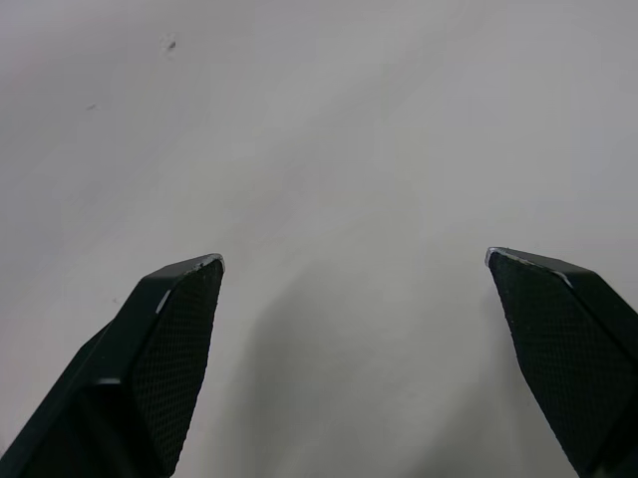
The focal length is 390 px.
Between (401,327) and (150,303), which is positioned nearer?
(150,303)

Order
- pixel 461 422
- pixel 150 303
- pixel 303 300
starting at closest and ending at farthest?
pixel 150 303 < pixel 461 422 < pixel 303 300

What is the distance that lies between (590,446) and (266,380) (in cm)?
7.3

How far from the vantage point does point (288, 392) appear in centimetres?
10.4

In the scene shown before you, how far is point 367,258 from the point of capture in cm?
12.4

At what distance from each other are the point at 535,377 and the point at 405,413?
0.034 meters

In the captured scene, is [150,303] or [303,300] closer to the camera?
[150,303]

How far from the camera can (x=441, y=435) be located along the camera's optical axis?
94 millimetres

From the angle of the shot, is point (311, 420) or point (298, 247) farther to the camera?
point (298, 247)

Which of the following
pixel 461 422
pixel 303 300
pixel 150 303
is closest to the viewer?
pixel 150 303

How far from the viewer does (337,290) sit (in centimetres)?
11.9

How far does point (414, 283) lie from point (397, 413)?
36 millimetres

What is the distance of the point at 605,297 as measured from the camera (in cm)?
6.7

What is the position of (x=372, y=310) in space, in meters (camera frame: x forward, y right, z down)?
(0.114, 0.016, 0.022)

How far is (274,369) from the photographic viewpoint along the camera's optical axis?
0.352 ft

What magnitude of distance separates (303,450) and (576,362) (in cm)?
6.5

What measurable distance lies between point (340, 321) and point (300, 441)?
33 millimetres

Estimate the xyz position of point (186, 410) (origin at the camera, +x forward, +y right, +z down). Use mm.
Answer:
(76, -26, 34)

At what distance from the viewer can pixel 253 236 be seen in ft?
0.444

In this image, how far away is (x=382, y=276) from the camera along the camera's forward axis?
119 millimetres

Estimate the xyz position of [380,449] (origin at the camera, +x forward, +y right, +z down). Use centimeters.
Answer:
(9.6, 1.5, 5.3)

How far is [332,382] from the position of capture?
106 millimetres
